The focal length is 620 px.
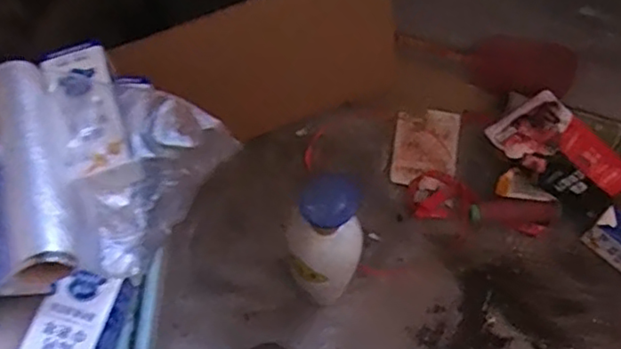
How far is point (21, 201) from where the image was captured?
460 mm

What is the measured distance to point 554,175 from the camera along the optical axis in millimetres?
803

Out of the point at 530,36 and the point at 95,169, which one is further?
the point at 530,36

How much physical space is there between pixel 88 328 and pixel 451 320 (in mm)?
443

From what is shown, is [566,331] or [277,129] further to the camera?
[277,129]

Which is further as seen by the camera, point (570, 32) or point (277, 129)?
point (277, 129)

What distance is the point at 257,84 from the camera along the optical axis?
0.81m

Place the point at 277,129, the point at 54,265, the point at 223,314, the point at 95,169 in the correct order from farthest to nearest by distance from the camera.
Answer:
the point at 277,129, the point at 223,314, the point at 95,169, the point at 54,265

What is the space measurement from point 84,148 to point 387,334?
0.43 meters

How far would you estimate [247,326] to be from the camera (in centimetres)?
74.9

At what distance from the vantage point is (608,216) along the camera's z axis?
0.77 metres

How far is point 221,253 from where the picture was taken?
0.80 meters

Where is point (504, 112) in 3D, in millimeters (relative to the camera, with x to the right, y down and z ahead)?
(273, -87, 876)

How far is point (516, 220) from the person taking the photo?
815 millimetres

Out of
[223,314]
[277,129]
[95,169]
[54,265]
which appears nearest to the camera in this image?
[54,265]

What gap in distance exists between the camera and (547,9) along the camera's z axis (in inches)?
29.37

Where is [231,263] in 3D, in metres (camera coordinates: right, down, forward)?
(-0.100, 0.112, 0.792)

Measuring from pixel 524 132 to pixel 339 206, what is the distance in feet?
1.28

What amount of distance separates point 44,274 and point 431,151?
0.56 m

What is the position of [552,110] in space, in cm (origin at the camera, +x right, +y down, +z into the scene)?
(32.8, -8.6, 84.3)

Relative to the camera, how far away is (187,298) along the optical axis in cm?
76.1

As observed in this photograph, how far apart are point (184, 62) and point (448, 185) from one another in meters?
0.38

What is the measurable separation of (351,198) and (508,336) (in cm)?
33.2
